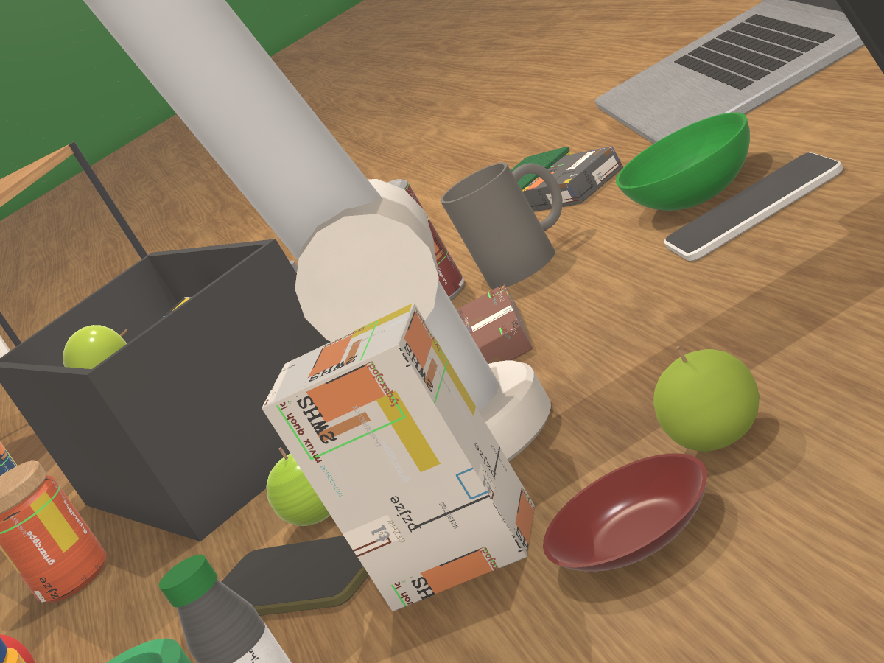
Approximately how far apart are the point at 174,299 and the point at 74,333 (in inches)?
4.33

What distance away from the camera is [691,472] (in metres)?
0.923

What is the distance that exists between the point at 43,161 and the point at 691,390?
1016 mm

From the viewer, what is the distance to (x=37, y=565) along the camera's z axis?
4.349 feet

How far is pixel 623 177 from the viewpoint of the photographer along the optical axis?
143.0 centimetres

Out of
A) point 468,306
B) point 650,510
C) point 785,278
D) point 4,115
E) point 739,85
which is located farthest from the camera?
point 4,115

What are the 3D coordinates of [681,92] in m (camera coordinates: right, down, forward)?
(0.262, -0.262, 1.708)

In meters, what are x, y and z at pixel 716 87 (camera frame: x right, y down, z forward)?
(0.291, -0.259, 1.651)

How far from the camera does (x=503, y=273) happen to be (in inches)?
57.49

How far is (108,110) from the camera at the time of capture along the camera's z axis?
4346 mm

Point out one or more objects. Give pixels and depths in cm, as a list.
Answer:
- phone (752,205): 128.9 cm
- bowl (683,155): 145.6 cm

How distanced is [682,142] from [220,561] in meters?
0.582

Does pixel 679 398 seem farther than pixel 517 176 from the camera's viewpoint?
No

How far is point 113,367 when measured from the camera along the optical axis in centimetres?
125.6

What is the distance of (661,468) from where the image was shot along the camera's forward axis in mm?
947

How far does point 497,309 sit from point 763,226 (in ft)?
0.779

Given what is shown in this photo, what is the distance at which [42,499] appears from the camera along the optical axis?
1.321 meters

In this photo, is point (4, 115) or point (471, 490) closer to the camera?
point (471, 490)
